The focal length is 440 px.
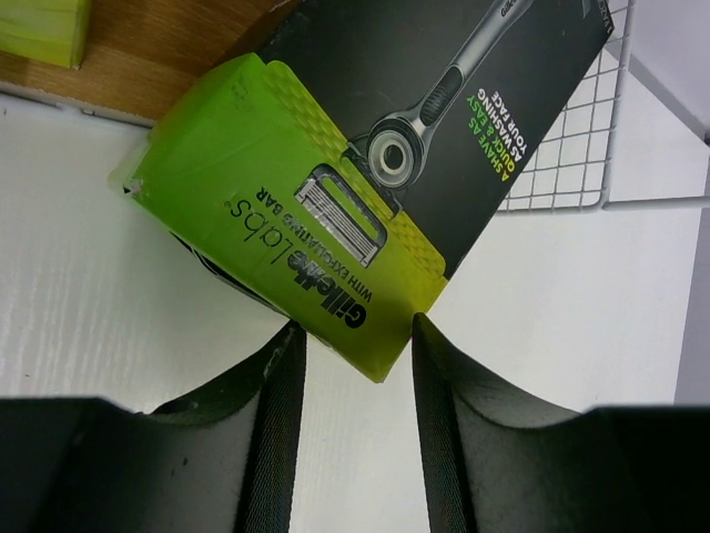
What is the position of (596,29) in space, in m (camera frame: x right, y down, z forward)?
(0.093, -0.094, 0.170)

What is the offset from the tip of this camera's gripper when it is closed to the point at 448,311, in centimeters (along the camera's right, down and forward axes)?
(5.1, 0.6, 9.4)

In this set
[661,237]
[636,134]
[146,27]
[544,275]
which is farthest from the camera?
[661,237]

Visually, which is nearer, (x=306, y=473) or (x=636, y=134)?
(x=306, y=473)

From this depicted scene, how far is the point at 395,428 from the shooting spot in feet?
0.742

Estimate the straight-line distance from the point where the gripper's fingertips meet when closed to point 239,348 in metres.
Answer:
0.055

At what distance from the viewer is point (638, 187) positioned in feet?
1.226

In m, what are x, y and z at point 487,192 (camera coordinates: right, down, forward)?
(0.043, -0.026, 0.149)

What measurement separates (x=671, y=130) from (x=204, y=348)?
45.9 cm

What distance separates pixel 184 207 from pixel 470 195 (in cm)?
9.0

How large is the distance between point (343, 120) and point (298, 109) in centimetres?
1.3

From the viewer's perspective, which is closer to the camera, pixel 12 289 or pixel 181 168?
pixel 181 168

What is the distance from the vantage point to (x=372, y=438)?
21.7 cm

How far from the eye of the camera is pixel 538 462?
4.6 centimetres

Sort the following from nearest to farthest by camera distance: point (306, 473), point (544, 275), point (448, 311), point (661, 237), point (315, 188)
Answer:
point (315, 188), point (306, 473), point (448, 311), point (544, 275), point (661, 237)

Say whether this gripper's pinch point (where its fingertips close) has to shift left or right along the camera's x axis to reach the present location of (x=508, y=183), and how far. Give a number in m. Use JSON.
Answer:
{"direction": "right", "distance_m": 0.054}

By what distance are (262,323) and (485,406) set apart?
0.122 metres

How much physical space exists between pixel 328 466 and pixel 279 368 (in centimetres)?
12.9

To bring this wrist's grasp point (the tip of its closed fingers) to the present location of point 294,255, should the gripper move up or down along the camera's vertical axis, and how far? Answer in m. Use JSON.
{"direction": "up", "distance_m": 0.022}

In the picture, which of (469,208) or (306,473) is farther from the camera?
(306,473)

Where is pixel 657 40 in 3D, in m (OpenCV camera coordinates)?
(0.240, -0.185, 0.349)

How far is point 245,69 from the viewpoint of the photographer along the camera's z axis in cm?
9.8

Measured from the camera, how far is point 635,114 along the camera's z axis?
0.358 metres

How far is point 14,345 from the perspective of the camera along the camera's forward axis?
132 mm

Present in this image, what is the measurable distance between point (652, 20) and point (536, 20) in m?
0.258

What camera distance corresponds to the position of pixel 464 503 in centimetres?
6.8

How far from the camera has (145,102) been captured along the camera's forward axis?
13.8 cm
